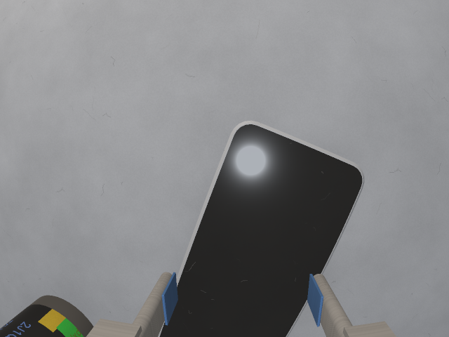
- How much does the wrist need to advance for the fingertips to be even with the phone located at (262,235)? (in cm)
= 1
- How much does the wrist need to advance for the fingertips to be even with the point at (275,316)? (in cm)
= 1
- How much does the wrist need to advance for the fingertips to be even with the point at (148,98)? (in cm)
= 2
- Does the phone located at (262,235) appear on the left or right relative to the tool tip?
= right
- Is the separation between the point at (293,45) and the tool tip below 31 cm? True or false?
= True
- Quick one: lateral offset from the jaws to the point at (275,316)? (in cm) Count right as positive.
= 2
